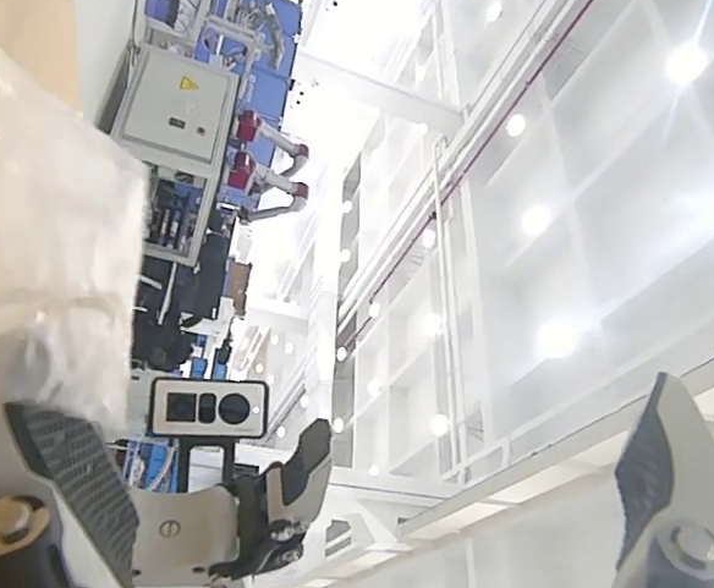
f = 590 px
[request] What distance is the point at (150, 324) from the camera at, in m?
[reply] Roughly 5.40 m.
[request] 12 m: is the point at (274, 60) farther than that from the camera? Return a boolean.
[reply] False
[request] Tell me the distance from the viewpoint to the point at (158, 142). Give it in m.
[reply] Roughly 4.32 m.
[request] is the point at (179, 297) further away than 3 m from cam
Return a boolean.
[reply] True
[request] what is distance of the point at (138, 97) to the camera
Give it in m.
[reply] Roughly 4.43 m.
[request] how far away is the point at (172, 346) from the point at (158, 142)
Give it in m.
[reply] Roughly 2.22 m.
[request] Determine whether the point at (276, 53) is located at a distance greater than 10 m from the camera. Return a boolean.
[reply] False
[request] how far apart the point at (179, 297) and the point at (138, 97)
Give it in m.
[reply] Roughly 1.71 m.
